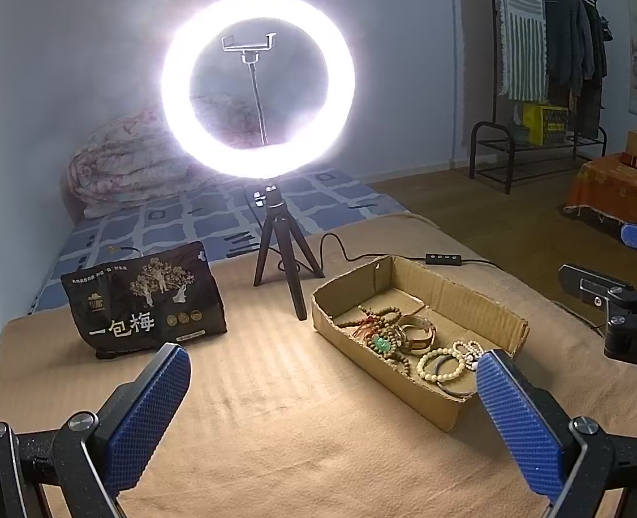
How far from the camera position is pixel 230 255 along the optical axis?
29.30 inches

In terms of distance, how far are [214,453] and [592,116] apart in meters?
2.762

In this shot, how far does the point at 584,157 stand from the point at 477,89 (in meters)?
1.377

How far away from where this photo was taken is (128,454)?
0.070 metres

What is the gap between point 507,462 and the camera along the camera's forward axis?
280 mm

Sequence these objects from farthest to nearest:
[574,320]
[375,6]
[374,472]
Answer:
1. [375,6]
2. [574,320]
3. [374,472]

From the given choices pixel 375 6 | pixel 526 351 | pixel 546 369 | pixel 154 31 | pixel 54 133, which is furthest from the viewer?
pixel 375 6

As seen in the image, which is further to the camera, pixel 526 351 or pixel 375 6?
pixel 375 6

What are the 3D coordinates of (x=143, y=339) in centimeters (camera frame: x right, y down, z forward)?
(-26.1, 12.1, 46.4)

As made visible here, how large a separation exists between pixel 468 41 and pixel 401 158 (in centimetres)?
94.7

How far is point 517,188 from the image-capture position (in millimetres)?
1802

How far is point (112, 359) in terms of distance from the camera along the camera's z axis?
0.460 meters

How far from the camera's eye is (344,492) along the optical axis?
0.284 meters

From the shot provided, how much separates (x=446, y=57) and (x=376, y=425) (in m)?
2.159

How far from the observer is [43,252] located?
2.484 feet

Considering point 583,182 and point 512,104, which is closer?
point 583,182

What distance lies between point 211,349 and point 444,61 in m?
2.107

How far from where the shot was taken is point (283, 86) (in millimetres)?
1576

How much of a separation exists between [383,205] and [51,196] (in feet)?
3.381

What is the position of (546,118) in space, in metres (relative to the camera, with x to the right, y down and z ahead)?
(1.428, -0.882, 1.722)

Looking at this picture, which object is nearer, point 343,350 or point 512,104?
point 343,350

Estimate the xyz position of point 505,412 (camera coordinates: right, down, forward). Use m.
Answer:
(0.055, 0.046, 0.086)

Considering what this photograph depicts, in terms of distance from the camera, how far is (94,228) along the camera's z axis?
0.976 m
